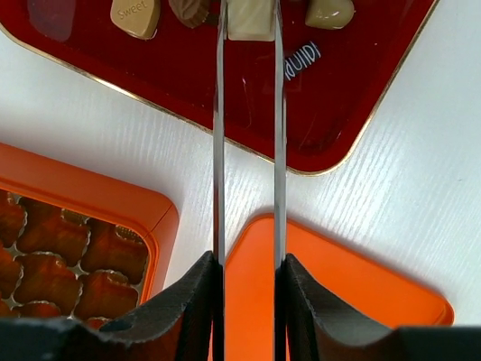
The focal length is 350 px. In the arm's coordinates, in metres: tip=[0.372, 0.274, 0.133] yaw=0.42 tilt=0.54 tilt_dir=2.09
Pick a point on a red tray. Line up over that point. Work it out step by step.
Red tray: pixel (167, 71)
Spot straight below the gripper: (261, 188)
Gap right in the picture ≈ -0.061 m
Gap up in the picture ≈ 0.079 m
Picture right, in the arm's axes = (cos(yaw), sin(yaw)) = (cos(0.42), sin(0.42)) = (0.913, 0.408)
Picture up, in the arm's axes = (-sin(yaw), cos(yaw)) = (-0.408, 0.913)
Move = gap right × picture right + gap up × picture up = -0.061 × (0.913, 0.408) + 0.079 × (-0.408, 0.913) = (-0.088, 0.047) m
New position = tip + move = (0.372, 0.274) + (-0.088, 0.047) = (0.284, 0.321) m
Length of the move = √((-0.088)² + 0.047²) = 0.100 m
Lined up before the move (within 0.02 m)? 0.100 ≥ 0.02, so no
